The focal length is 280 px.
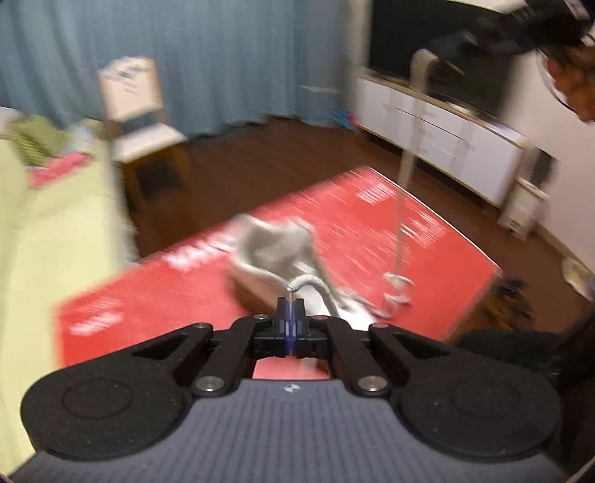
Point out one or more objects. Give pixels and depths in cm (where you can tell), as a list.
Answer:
- red box [372,230]: 51.1 cm
- grey shoelace [316,286]
- grey-white shoe [275,256]
- white low cabinet [439,134]: 162.9 cm

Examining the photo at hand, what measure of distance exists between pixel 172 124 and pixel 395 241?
7.449 ft

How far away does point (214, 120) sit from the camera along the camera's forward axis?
2.327 m

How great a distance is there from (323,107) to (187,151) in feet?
4.368

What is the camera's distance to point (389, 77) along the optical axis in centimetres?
193.2

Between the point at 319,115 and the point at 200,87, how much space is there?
1158 mm

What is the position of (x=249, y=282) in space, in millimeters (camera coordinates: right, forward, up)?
(-46, 299, -50)

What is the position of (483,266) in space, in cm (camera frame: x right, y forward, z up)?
(37.8, 44.8, -5.9)

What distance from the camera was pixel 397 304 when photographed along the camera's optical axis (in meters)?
0.399

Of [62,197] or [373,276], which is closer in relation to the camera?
[373,276]

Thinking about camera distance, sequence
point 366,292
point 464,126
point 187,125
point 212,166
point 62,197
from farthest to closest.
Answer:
point 187,125 > point 212,166 > point 464,126 > point 62,197 > point 366,292

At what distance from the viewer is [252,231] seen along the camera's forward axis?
0.342 m

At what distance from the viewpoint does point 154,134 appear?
150.7 centimetres

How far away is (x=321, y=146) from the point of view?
2.200 meters

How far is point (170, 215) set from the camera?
1.554 metres

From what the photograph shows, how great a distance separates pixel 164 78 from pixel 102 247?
5.603 ft

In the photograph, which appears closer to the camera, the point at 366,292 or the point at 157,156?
the point at 366,292

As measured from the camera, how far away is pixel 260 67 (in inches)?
87.54
